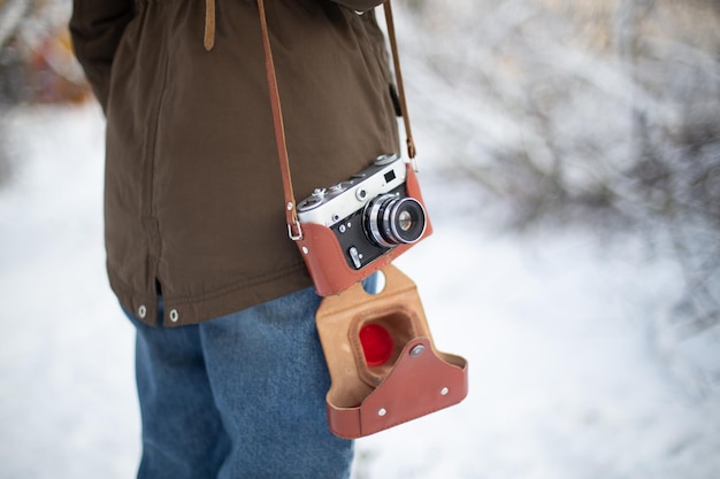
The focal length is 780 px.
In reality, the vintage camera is 0.13 m wide.
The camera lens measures 0.05 m across.
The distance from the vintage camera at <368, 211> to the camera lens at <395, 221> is 0.04 m.
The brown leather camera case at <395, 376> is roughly 0.14 m across.
